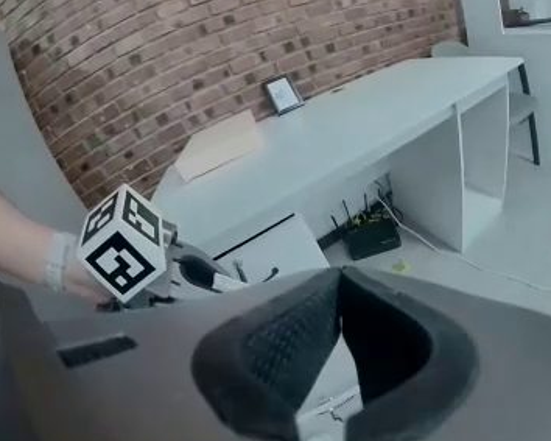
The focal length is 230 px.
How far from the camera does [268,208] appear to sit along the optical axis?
0.395m

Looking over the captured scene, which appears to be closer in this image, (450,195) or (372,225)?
(450,195)

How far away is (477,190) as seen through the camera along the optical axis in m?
0.866

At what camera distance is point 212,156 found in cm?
61.3

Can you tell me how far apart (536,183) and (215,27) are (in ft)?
5.538

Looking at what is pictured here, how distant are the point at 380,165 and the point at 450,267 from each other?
1.789 ft

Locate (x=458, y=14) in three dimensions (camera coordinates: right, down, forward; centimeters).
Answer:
(104.9, -120.2, 76.5)

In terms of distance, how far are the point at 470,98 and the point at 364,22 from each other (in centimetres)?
65.2

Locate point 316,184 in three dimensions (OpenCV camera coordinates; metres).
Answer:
(0.070, -0.061, 0.404)

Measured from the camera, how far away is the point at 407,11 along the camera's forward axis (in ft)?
2.417

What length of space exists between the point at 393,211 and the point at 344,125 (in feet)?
2.630

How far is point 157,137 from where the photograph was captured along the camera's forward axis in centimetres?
84.5

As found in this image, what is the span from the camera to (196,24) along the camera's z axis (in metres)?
0.661

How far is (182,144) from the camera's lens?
2.883 ft

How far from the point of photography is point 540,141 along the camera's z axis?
0.732 metres

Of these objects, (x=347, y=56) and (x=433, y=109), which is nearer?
(x=433, y=109)

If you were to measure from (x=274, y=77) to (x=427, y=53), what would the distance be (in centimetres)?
88.9

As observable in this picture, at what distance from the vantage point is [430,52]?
873mm

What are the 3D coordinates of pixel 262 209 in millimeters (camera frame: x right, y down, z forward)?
(-22, -17, 394)

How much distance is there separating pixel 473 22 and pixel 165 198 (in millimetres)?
1688
